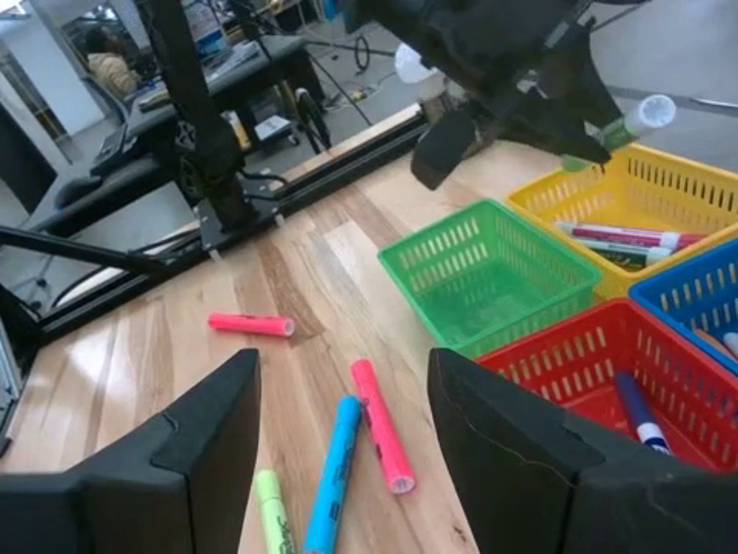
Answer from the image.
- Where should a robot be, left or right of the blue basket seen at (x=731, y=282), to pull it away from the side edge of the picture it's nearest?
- left
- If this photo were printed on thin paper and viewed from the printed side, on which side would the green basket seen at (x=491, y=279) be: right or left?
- right
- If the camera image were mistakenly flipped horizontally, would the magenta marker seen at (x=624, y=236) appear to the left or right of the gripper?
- left
